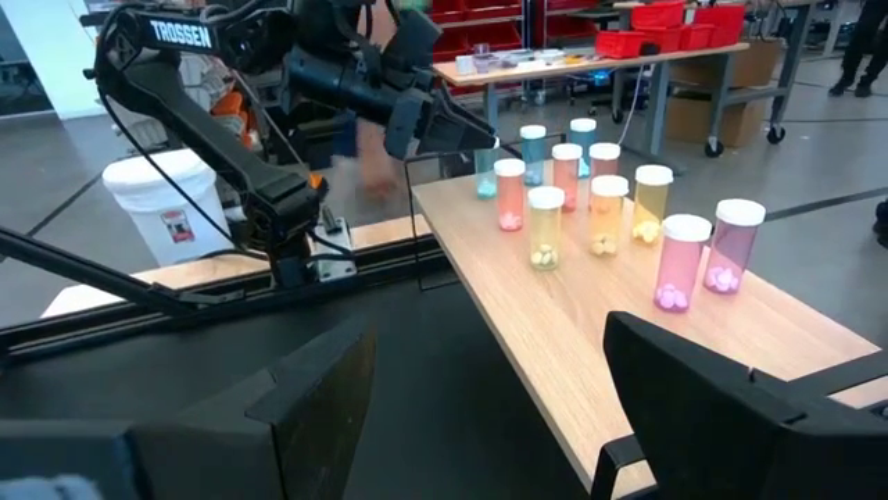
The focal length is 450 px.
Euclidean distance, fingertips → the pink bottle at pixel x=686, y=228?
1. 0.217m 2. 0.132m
1
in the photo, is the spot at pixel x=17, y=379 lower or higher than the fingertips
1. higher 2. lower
2
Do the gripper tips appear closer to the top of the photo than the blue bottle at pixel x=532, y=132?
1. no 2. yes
1
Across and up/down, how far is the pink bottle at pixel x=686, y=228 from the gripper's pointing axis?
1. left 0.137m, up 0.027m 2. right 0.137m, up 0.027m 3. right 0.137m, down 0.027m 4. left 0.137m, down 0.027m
3
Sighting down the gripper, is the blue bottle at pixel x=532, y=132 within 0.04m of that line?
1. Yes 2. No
2
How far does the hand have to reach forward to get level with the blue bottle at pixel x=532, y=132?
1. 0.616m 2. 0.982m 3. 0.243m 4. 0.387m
4
